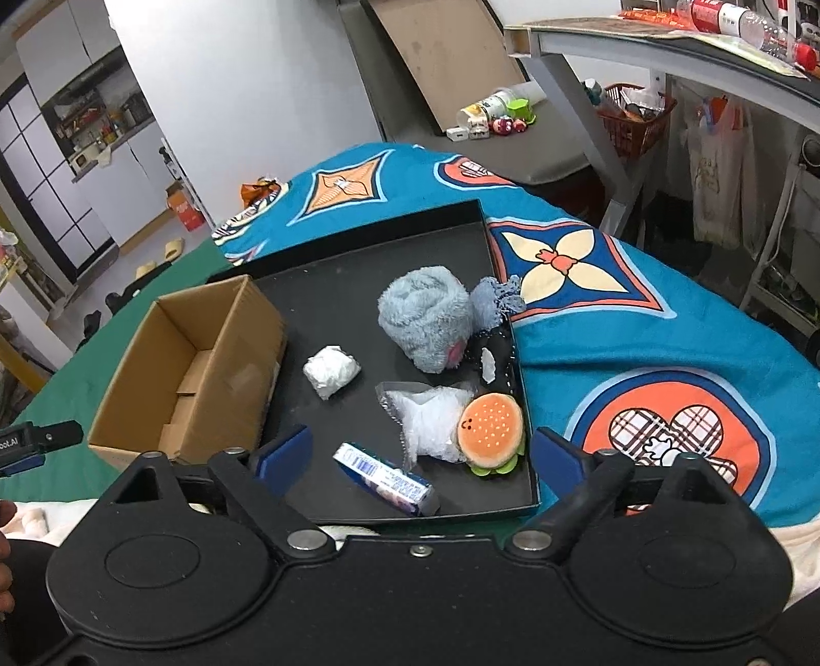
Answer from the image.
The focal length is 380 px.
- Looking at the fluffy grey plush at x=425, y=311, how wide is it, in cm?
- ~8.7 centimetres.
- Which of the fluffy grey plush at x=425, y=311 and the black tray is at the greater distance from the camera?
- The black tray.
- Distance between the black tray at x=326, y=285 and the fluffy grey plush at x=425, y=311 please
Give it in cm.
- ~20.5 centimetres.
